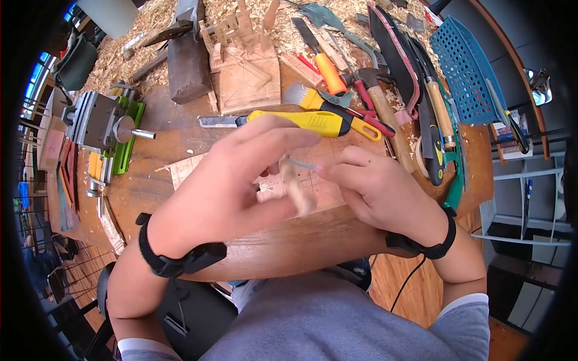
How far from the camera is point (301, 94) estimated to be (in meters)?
0.251

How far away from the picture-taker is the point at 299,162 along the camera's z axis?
0.248 metres

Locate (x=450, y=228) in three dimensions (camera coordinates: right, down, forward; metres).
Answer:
(0.203, 0.062, 0.173)

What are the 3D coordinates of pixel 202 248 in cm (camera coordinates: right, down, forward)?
(-10.1, 7.4, 17.3)

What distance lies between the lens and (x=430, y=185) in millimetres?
281

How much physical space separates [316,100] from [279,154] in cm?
16.0

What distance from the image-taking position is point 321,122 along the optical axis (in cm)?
23.8

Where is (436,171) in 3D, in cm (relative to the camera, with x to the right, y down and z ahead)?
(24.2, -1.6, 25.1)

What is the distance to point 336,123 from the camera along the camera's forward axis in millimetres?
237

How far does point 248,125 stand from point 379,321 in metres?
0.299

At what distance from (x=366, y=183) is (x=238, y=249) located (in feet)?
0.656

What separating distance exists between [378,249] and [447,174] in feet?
0.724

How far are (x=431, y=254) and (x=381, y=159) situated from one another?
0.144m

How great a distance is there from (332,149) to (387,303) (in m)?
1.387

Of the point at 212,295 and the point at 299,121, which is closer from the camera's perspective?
the point at 299,121

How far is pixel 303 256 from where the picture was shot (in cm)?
26.1

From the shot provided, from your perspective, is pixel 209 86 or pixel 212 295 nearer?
pixel 209 86

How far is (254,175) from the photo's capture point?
129 mm

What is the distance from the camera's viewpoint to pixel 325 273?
38.2 centimetres

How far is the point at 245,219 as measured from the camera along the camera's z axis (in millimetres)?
135
